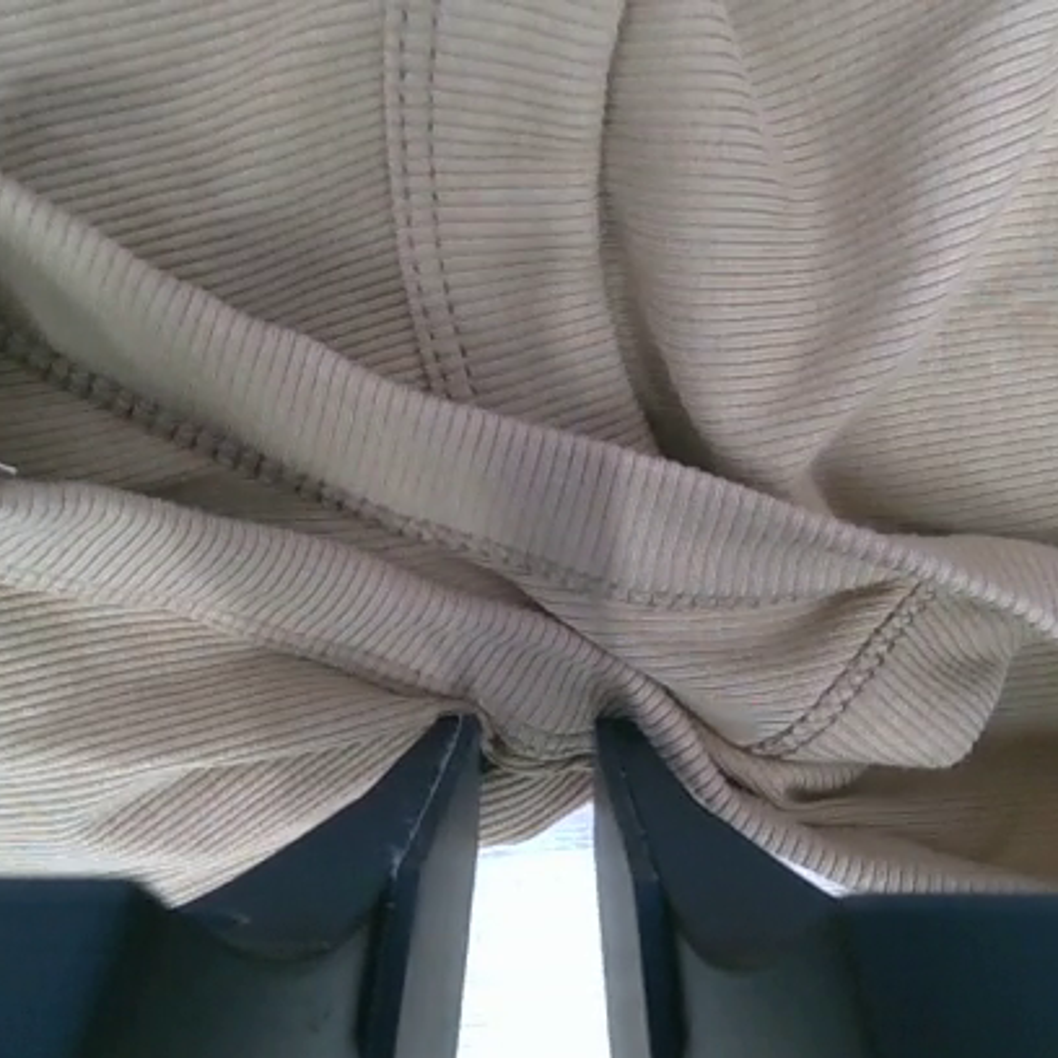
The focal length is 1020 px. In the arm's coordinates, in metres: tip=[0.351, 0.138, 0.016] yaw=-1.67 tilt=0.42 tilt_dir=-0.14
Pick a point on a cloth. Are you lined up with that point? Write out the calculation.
Cloth: pixel (294, 382)
Spot straight below the gripper: (529, 743)
Offset right in the picture ≈ -0.026 m
Offset up in the picture ≈ 0.055 m
Picture right, in the arm's axes = (cos(yaw), sin(yaw)) = (cos(-1.67), sin(-1.67)) = (-0.099, -0.995)
Picture up, in the arm's axes = (-sin(yaw), cos(yaw)) = (0.995, -0.099)
Move = offset right × picture right + offset up × picture up = -0.026 × (-0.099, -0.995) + 0.055 × (0.995, -0.099) = (0.057, 0.020) m
Goal = tip + move = (0.351, 0.138) + (0.057, 0.020) = (0.408, 0.158) m
Distance to move = √(0.057² + 0.020²) = 0.060 m
Lined up (within 0.02 m)? 0.060 ≥ 0.02, so no
